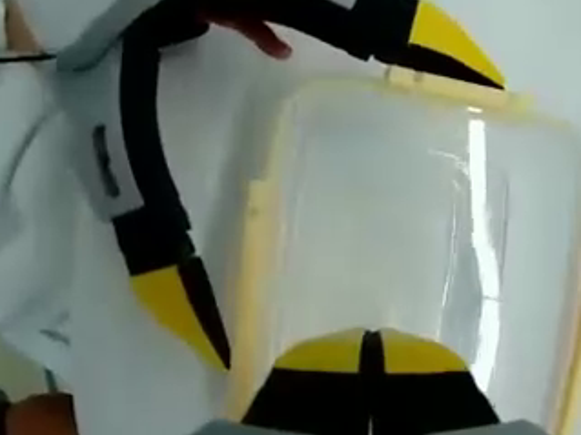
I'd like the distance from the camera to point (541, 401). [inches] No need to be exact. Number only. 8
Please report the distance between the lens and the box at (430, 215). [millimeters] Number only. 202
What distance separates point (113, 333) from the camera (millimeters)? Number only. 211
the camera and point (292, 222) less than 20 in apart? yes
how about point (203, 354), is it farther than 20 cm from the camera no
